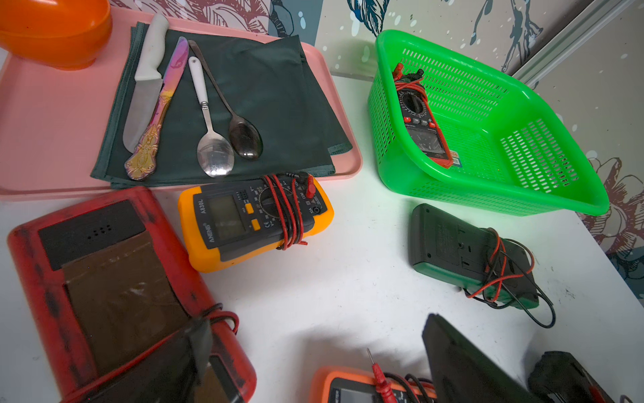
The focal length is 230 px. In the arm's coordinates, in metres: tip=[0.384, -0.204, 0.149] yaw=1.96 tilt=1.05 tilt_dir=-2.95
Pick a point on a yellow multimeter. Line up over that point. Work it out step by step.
Yellow multimeter: pixel (231, 223)
Spot straight below the gripper: (270, 335)
Offset right in the image: about -0.048 m
Offset up in the image: about 0.077 m
Image right, in the arm's axes = (cos(yaw), sin(yaw)) = (cos(1.96), sin(1.96)) = (-0.379, 0.925)
Image up, in the arm's axes = (-sin(yaw), cos(yaw)) = (-0.925, -0.379)
Move = offset right * image right + offset up * image up = -0.048 * (-0.379, 0.925) + 0.077 * (-0.925, -0.379) = (-0.053, -0.074) m
Target = tip + move = (0.384, -0.204) + (-0.053, -0.074) = (0.331, -0.278) m
Length of the move = sqrt((-0.053)^2 + (-0.074)^2) = 0.091 m
Already lined up (within 0.02 m)? 0.091 >= 0.02, so no
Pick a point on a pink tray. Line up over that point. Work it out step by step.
Pink tray: pixel (54, 104)
Spot straight below the gripper: (270, 335)
Offset right in the image: about -0.244 m
Offset up in the image: about 0.191 m
Image right, in the arm's axes = (cos(yaw), sin(yaw)) = (cos(1.96), sin(1.96)) = (-0.379, 0.925)
Image up, in the arm's axes = (-sin(yaw), cos(yaw)) = (-0.925, -0.379)
Move = offset right * image right + offset up * image up = -0.244 * (-0.379, 0.925) + 0.191 * (-0.925, -0.379) = (-0.084, -0.298) m
Target = tip + move = (0.384, -0.204) + (-0.084, -0.298) = (0.300, -0.502) m
Length of the move = sqrt((-0.084)^2 + (-0.298)^2) = 0.310 m
Already lined up (within 0.02 m)? 0.310 >= 0.02, so no
